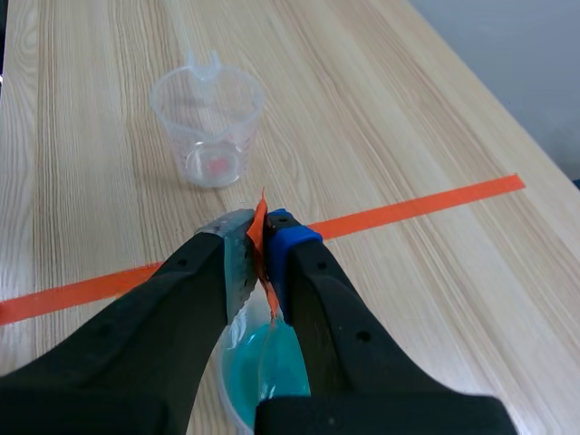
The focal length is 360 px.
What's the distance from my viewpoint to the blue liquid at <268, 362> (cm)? 26.2 centimeters.
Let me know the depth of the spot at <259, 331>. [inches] 10.7 inches.
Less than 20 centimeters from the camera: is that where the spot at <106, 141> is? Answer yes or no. No.
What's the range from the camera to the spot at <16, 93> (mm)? 390 millimeters.
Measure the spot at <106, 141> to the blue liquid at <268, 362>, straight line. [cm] 28.0 centimeters.
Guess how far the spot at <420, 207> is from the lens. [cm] 37.5 centimeters.
